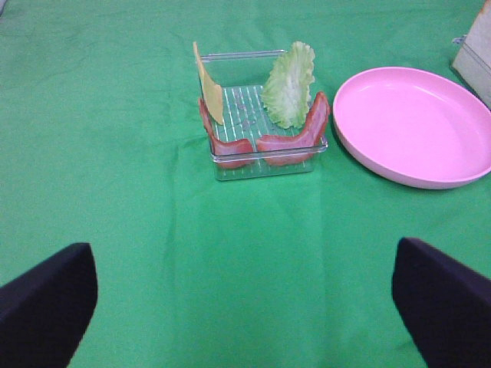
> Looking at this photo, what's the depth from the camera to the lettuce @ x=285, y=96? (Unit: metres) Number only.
0.493
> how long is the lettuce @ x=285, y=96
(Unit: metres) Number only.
0.109
